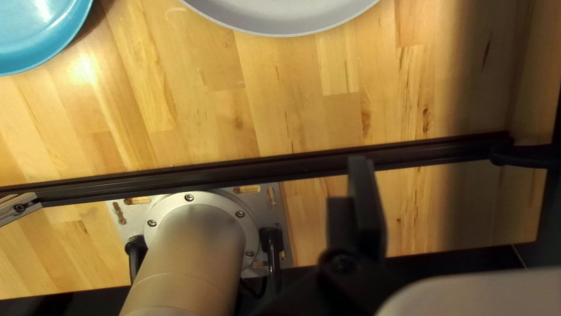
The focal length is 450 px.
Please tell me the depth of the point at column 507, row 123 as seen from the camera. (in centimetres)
approximately 44.0 cm
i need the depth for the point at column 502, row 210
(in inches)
approximately 19.3 in
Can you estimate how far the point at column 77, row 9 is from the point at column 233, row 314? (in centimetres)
approximately 28.8 cm
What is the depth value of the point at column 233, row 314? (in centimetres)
approximately 39.7 cm
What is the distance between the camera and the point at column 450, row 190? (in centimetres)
approximately 48.1 cm
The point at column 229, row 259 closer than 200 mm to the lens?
no
